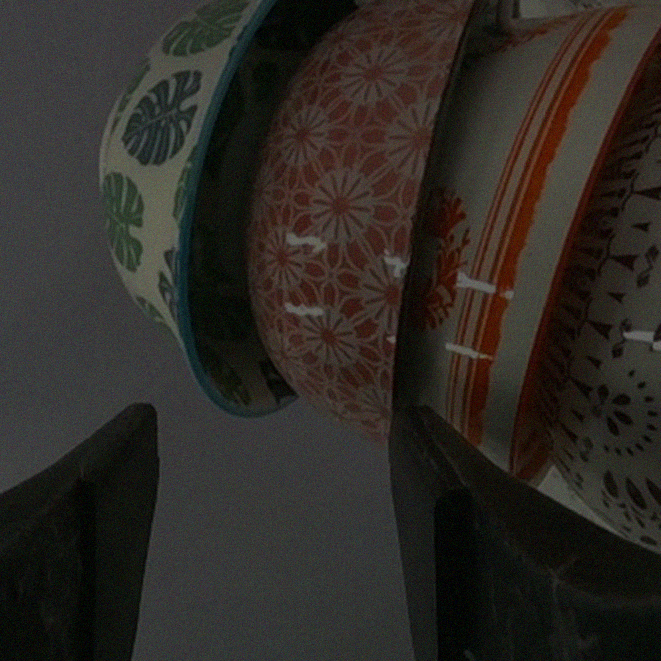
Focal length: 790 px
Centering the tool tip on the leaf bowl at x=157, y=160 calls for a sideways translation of 2.4 centimeters to the left.
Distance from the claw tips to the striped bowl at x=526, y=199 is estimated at 6.1 centimeters.
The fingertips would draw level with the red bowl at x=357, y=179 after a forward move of 2.9 centimeters.
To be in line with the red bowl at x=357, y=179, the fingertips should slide 1.6 centimeters to the right.
